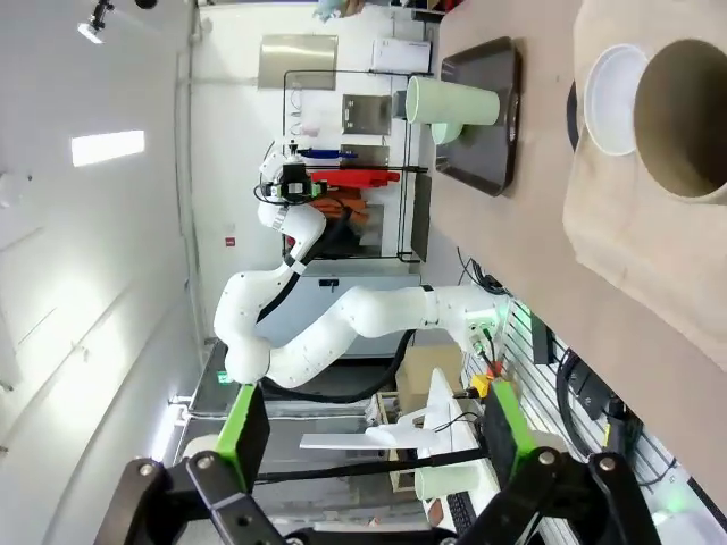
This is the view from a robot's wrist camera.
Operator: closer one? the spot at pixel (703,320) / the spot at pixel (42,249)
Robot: spot at pixel (703,320)
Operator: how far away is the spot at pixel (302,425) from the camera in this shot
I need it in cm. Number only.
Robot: 375.8
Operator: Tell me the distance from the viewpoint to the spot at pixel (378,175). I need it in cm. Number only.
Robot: 401.1
